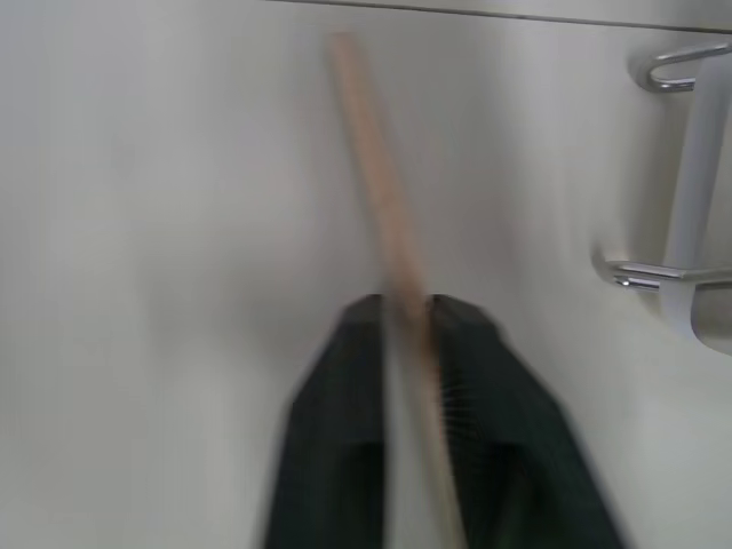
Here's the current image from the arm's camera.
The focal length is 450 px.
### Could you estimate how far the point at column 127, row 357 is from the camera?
about 97 mm

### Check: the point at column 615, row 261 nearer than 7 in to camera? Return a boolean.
true

